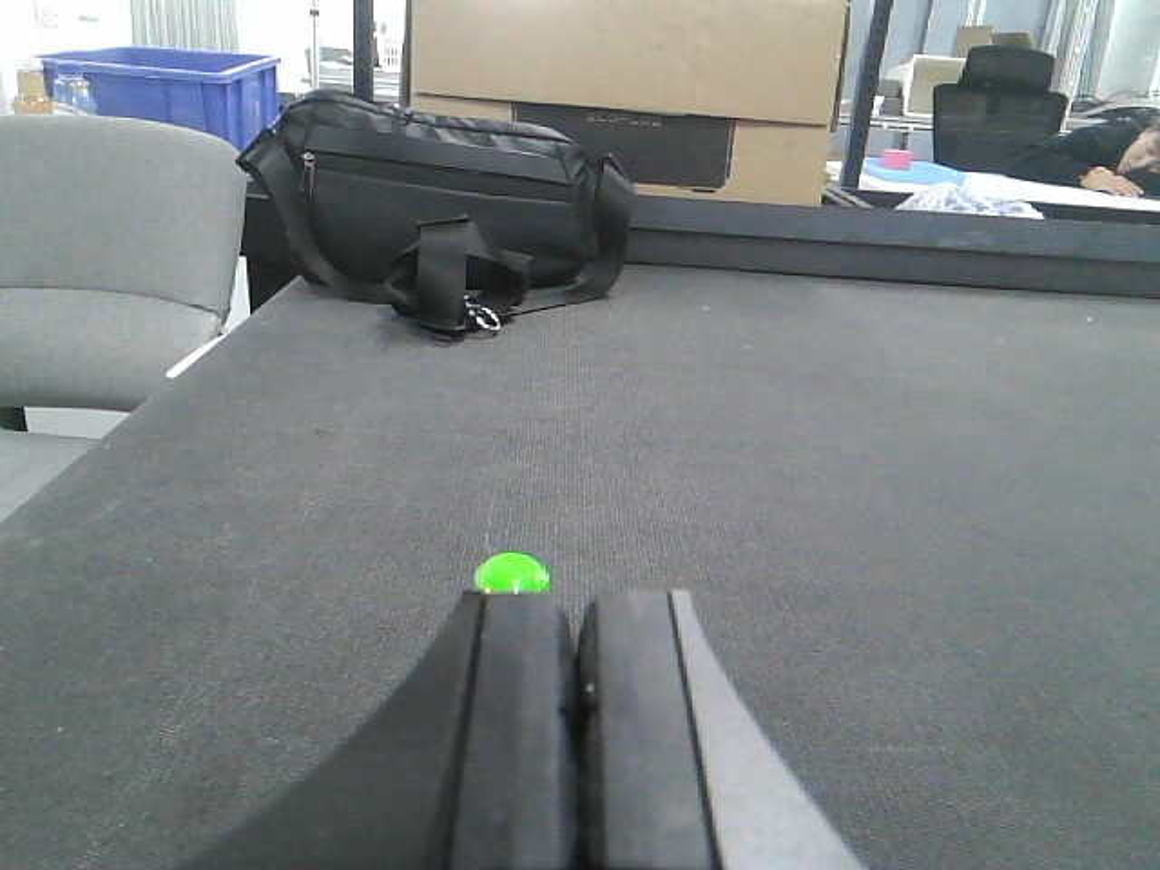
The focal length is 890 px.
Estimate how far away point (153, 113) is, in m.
1.48
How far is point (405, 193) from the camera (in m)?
0.82
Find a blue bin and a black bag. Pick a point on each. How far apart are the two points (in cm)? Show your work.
Blue bin: pixel (164, 86), depth ≈ 147.1 cm
Black bag: pixel (454, 193), depth ≈ 82.8 cm
Difference across the image ≈ 63.4 cm
Depth difference = 147.1 - 82.8 = 64.3 cm
Straight-line distance = √(difference across the image² + depth difference²) = √(63.4² + 64.3²) = 90.3 cm
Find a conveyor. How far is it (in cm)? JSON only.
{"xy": [816, 472], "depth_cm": 52.7}
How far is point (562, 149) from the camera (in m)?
0.86
